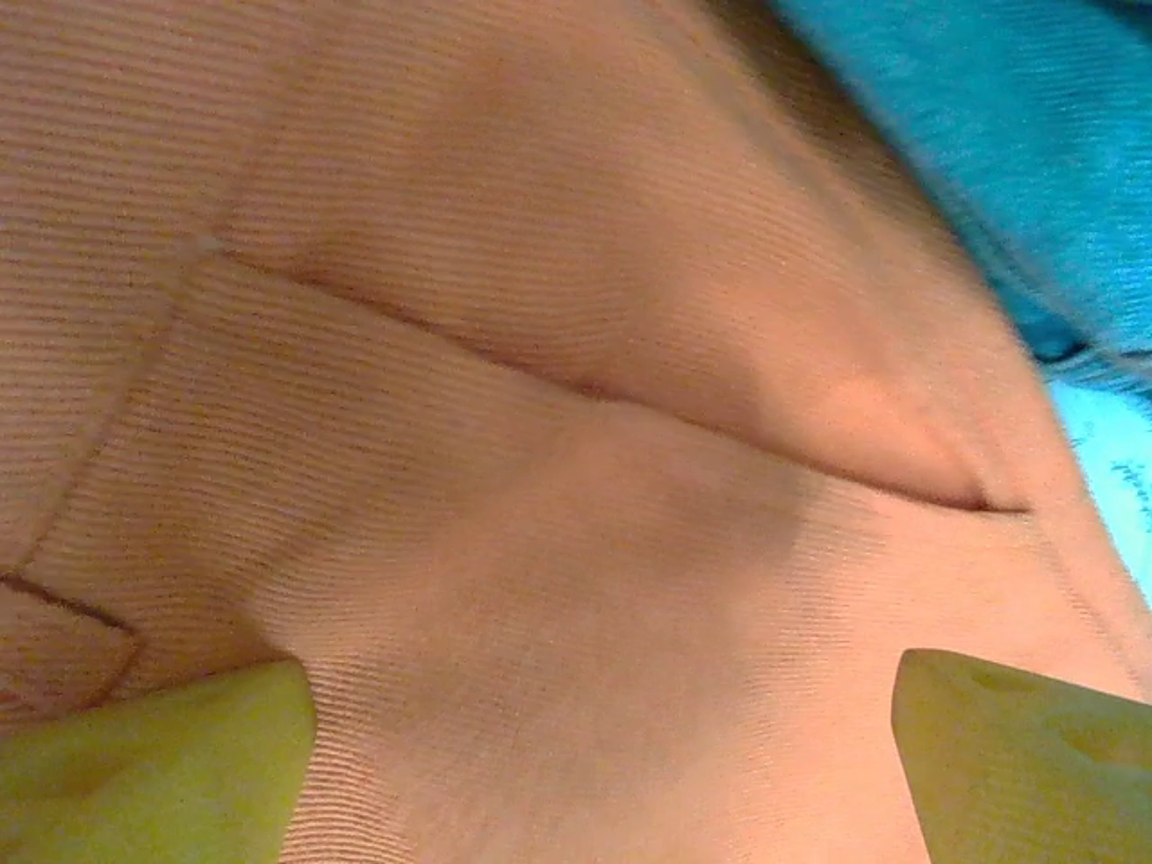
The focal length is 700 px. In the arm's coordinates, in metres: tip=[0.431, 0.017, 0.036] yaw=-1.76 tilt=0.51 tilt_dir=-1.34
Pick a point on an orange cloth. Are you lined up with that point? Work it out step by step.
Orange cloth: at (542, 450)
Where the gripper would land: (553, 641)
Gap right in the image ≈ -0.001 m
Gap up in the image ≈ 0.030 m
Image right, in the arm's axes = (cos(yaw), sin(yaw)) = (cos(-1.76), sin(-1.76)) = (-0.188, -0.982)
Image up, in the arm's axes = (-sin(yaw), cos(yaw)) = (0.982, -0.188)
Move = gap right × image right + gap up × image up = -0.001 × (-0.188, -0.982) + 0.030 × (0.982, -0.188) = (0.030, -0.005) m
New position = tip + move = (0.431, 0.017) + (0.030, -0.005) = (0.461, 0.012) m
Distance to move = √(0.030² + (-0.005)²) = 0.030 m
Lined up (within 0.02 m)? 0.030 ≥ 0.02, so no
